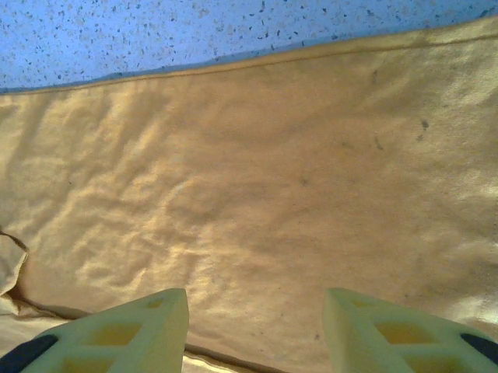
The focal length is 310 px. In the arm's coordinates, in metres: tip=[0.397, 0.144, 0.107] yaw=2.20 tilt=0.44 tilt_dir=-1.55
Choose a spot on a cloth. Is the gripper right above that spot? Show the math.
Cloth: at (258, 184)
Where the gripper would land: (311, 216)
Gap right in the image ≈ -0.033 m
Gap up in the image ≈ 0.018 m
Image right, in the arm's axes = (cos(yaw), sin(yaw)) = (cos(2.20), sin(2.20)) = (-0.589, 0.808)
Image up, in the arm's axes = (-sin(yaw), cos(yaw)) = (-0.808, -0.589)
Move = gap right × image right + gap up × image up = -0.033 × (-0.589, 0.808) + 0.018 × (-0.808, -0.589) = (0.005, -0.037) m
Goal = tip + move = (0.397, 0.144) + (0.005, -0.037) = (0.402, 0.107) m
Length of the move = √(0.005² + (-0.037)²) = 0.037 m
Lined up (within 0.02 m)? 0.037 ≥ 0.02, so no
